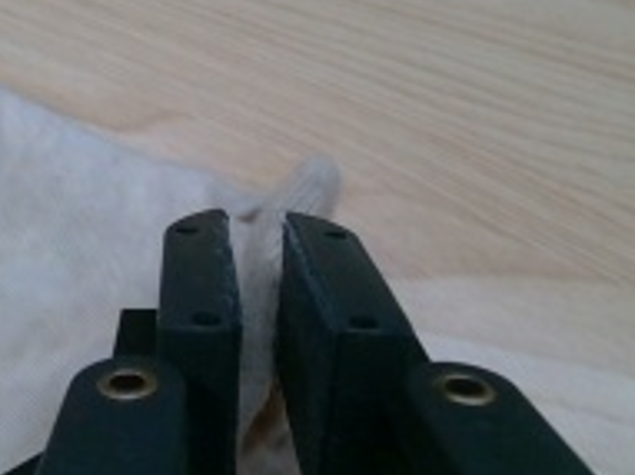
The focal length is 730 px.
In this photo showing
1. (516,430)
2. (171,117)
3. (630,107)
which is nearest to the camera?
(516,430)

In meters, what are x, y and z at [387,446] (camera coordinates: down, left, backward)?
(0.021, -0.007, -0.075)

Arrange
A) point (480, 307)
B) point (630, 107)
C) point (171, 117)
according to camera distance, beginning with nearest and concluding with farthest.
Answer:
point (480, 307) < point (171, 117) < point (630, 107)

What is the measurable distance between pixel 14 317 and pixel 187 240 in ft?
0.223

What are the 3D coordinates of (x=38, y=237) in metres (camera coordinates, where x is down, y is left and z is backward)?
(0.000, 0.063, -0.155)

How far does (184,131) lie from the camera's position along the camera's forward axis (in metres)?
0.184

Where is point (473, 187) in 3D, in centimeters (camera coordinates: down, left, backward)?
(-1.2, -3.7, -18.5)

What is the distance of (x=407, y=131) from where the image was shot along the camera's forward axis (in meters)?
0.193

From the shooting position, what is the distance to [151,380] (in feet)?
0.228

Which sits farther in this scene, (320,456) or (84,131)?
(84,131)

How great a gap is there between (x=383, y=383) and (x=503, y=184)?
0.395ft

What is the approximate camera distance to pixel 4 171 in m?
0.162

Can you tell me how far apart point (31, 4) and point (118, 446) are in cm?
18.3

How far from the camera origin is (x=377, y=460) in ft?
0.249

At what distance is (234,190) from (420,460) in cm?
11.3

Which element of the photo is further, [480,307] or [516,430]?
[480,307]

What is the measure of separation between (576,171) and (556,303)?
41mm

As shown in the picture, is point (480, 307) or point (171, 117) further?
point (171, 117)

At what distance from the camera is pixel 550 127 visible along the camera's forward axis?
199 millimetres

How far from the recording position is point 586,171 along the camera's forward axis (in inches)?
7.55

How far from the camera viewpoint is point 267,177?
0.178 meters

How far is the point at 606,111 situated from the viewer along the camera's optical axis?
0.673 feet
